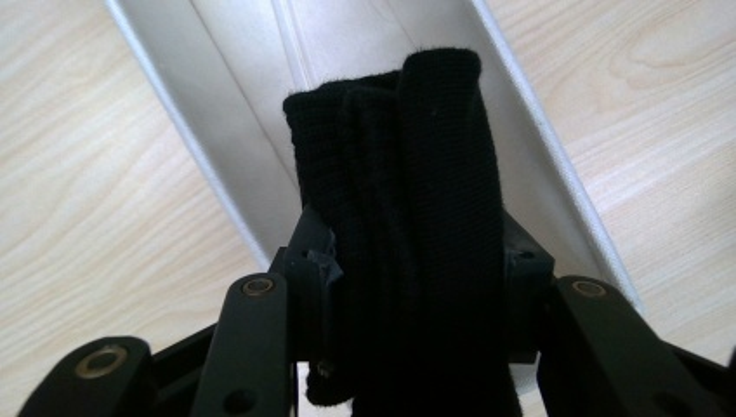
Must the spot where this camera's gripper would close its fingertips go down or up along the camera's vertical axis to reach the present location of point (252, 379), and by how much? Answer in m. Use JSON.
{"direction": "down", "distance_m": 0.016}

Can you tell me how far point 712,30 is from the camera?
208mm

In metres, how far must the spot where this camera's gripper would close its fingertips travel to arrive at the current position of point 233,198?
0.057

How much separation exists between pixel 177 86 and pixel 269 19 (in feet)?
0.333

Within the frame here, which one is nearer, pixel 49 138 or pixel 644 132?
pixel 644 132

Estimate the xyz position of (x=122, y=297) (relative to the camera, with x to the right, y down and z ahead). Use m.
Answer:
(-0.156, 0.056, 0.237)

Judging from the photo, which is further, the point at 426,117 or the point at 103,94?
the point at 103,94

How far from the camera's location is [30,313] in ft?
0.791

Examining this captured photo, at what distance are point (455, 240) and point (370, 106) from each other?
3.2 centimetres

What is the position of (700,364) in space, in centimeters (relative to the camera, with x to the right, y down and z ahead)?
(5.6, 2.6, 6.3)

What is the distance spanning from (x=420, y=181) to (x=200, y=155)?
3.24 inches

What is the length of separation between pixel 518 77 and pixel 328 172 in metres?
0.072

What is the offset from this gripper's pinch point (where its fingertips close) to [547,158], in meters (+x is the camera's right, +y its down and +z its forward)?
(0.048, -0.024, 0.008)

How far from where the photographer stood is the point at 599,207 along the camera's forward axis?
216 millimetres

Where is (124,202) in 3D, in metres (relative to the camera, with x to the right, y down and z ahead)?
(-0.152, -0.004, 0.233)

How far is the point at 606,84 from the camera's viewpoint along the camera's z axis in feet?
0.696

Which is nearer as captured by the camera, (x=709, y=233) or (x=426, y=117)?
(x=426, y=117)

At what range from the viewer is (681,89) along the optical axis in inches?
8.29

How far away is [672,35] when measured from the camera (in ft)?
0.687

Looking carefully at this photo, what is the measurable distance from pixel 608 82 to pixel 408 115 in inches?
7.68

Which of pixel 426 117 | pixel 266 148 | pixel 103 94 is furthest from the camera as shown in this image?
pixel 103 94

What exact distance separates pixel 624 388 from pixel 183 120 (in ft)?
0.430

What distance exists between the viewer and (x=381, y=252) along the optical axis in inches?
3.11

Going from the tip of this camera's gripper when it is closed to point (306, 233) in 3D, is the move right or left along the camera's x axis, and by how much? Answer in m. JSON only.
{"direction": "left", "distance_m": 0.024}

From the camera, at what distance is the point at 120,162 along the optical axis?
23.2 cm

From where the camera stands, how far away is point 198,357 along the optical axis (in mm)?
70

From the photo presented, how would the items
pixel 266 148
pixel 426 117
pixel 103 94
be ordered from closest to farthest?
pixel 426 117, pixel 266 148, pixel 103 94
